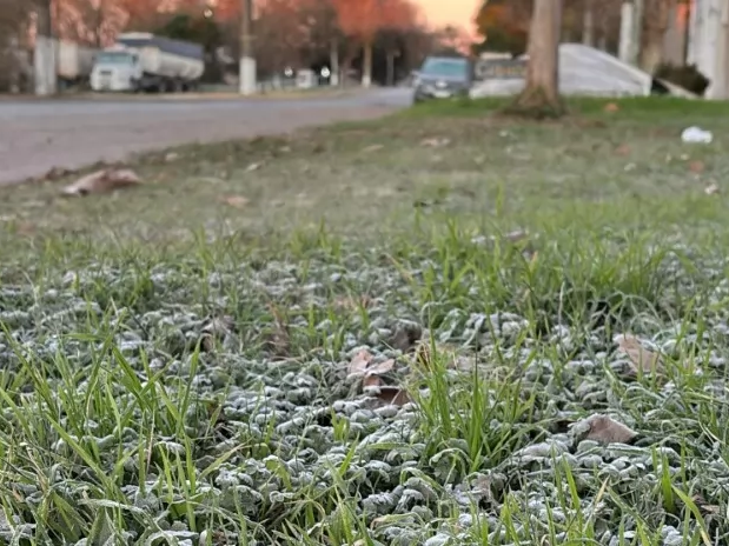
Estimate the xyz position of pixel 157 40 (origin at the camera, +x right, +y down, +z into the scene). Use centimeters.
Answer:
(-985, -1106, 4717)

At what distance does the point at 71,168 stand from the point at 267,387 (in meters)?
5.46

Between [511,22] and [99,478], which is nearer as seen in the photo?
[99,478]

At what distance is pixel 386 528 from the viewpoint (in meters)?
1.38

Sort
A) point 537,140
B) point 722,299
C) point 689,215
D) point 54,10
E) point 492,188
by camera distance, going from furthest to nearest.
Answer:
point 54,10
point 537,140
point 492,188
point 689,215
point 722,299

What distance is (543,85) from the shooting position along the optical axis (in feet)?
38.4

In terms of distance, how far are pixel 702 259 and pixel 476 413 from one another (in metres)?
1.61

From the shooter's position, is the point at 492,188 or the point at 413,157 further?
the point at 413,157

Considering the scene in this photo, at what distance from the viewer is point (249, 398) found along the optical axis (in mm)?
1895

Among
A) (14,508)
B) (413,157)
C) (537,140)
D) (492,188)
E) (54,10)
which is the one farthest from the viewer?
(54,10)

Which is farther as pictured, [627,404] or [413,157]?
[413,157]

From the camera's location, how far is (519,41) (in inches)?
2266

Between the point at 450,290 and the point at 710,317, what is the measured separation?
638 millimetres

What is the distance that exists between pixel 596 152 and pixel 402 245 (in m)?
4.89

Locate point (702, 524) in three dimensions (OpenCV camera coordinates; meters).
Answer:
(0.45, 0.33, 1.31)

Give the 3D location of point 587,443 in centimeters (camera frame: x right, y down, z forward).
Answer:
(37, 29, 166)

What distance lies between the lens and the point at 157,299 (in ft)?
8.46

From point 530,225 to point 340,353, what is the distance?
167 centimetres

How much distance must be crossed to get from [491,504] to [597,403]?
0.48m

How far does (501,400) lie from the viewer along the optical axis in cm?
176

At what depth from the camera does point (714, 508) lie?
1.41 m

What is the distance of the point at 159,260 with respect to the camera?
117 inches

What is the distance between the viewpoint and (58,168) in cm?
688
